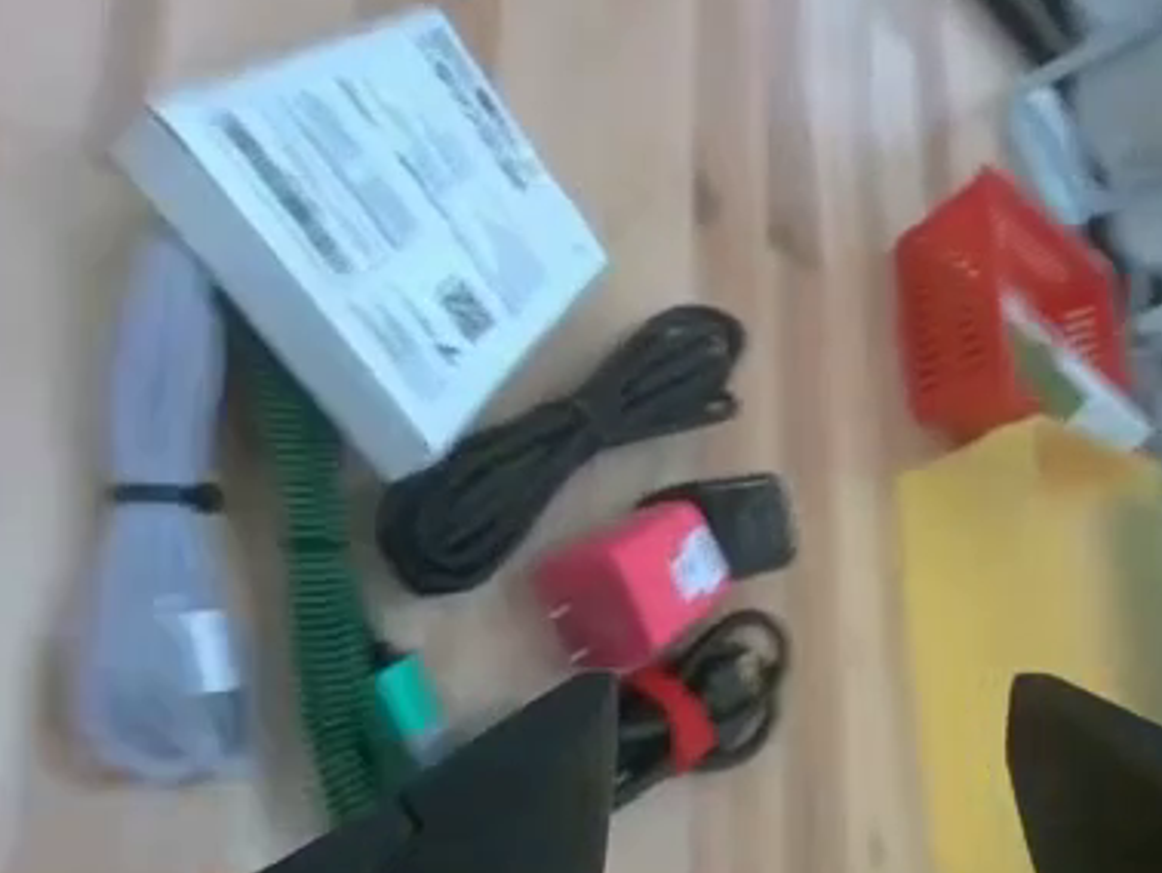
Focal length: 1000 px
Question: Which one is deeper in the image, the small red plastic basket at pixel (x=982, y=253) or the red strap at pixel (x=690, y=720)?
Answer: small red plastic basket

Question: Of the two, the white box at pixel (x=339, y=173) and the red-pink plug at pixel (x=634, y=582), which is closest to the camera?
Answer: white box

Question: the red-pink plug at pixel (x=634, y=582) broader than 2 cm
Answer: Yes

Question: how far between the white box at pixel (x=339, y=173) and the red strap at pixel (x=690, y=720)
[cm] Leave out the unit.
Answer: 16.1

